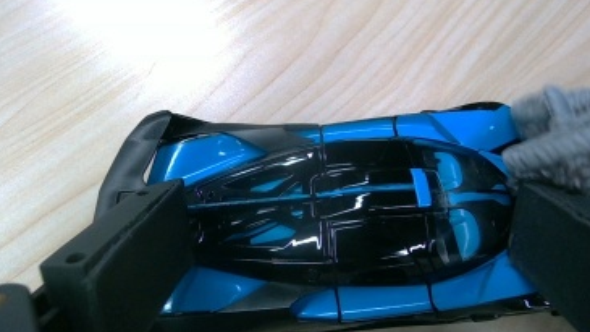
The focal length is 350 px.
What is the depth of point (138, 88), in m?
0.159
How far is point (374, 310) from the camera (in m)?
0.089
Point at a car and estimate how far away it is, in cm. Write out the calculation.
Position in the image: (351, 212)
Opposite edges: (311, 125), (329, 331)
Span in the image = √((329 - 311)² + (331 - 125)²) = 207 px
True span ≈ 5.8 cm
Distance = focal length · true span / span in the image = 350 · 5.8 / 207 = 9.8 cm
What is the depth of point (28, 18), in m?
0.183
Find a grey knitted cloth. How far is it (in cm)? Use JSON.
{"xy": [587, 151], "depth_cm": 7.7}
